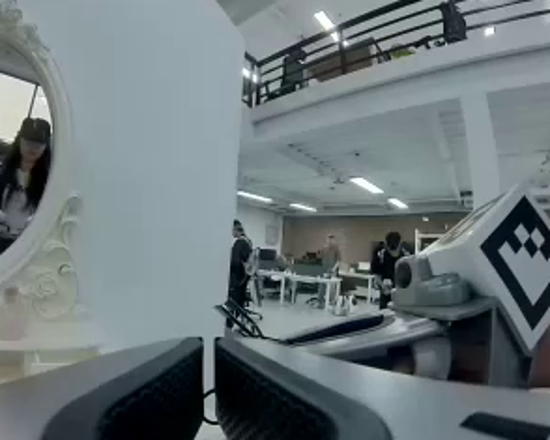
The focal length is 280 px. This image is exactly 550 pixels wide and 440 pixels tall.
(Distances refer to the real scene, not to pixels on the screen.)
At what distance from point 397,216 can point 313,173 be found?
2614 mm

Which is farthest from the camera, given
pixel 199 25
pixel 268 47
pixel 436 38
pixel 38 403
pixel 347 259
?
pixel 347 259

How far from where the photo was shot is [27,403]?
0.159 ft

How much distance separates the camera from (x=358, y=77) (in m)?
2.61

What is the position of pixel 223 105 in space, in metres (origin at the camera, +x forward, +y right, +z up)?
(1.053, -0.195, 0.455)

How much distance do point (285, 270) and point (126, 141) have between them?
5.41m

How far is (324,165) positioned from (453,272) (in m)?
4.69

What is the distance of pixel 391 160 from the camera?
4.30 meters

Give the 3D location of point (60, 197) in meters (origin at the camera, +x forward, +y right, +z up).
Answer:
(0.544, -0.501, 0.047)

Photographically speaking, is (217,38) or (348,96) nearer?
(217,38)

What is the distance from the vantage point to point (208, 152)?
98.8 centimetres

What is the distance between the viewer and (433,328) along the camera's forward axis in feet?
0.43

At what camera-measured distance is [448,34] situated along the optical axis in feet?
8.44

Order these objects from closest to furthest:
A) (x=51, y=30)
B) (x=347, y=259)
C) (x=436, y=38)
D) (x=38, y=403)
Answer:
(x=38, y=403) → (x=51, y=30) → (x=436, y=38) → (x=347, y=259)

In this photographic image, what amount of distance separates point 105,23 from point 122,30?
0.06 m

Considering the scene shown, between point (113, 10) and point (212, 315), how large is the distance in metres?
1.09

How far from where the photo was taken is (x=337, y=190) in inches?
217.81

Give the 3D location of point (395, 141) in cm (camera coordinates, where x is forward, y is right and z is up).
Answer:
(359.0, 160.2, 100.0)

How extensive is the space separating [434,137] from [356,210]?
295.8 cm

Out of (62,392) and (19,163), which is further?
(19,163)

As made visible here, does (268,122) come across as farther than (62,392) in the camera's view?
Yes

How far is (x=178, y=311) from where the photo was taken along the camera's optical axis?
872 mm

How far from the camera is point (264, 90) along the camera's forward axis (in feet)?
12.12
